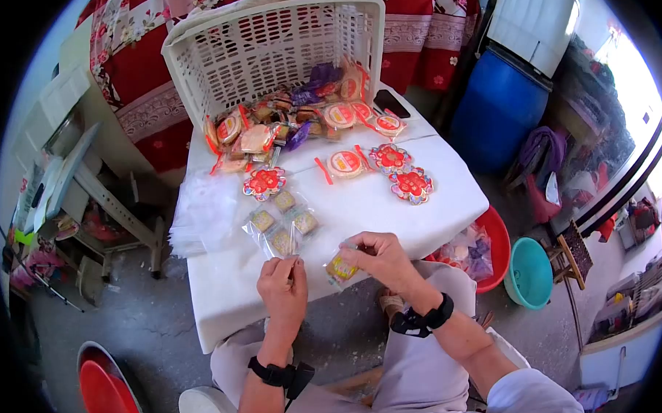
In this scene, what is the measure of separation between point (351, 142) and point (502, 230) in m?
0.812

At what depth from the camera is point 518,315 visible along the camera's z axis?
2.240ft

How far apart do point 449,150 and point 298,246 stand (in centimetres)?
46.0

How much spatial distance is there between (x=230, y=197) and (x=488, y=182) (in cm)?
136.7

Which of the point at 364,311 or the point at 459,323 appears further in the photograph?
the point at 364,311

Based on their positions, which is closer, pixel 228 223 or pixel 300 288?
pixel 300 288

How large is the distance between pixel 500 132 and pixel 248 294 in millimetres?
1353

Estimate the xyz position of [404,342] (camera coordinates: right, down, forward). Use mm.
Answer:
(161, 297, 409)

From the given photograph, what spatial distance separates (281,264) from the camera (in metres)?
0.323

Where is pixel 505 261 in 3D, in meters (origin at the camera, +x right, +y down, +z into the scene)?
(0.752, 0.228, 0.733)

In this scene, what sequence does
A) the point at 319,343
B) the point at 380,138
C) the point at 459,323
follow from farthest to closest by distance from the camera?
1. the point at 319,343
2. the point at 380,138
3. the point at 459,323

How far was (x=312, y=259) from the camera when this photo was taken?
390 millimetres

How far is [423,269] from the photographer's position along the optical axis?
49.4cm

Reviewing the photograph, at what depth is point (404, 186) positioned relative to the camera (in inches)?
17.97

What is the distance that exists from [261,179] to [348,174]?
185 mm

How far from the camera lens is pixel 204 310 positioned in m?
0.333

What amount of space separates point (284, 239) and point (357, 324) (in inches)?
21.61

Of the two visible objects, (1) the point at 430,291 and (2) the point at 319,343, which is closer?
(1) the point at 430,291

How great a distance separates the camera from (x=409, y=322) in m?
0.311

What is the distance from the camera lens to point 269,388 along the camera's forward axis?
0.249 m

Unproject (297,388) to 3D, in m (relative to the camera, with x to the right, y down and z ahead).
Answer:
(-0.057, 0.297, 0.277)

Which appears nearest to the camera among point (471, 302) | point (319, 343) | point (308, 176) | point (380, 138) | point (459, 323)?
point (459, 323)

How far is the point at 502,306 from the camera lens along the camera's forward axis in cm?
74.0
